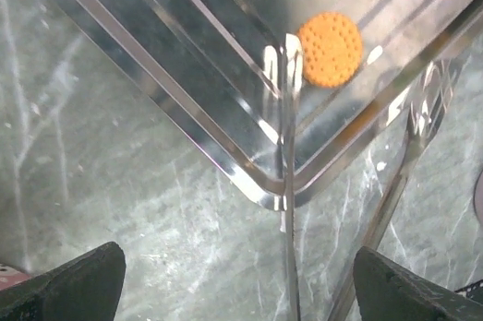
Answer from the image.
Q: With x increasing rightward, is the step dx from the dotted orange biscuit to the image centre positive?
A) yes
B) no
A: B)
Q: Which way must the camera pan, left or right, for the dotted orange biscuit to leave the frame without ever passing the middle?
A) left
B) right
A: A)
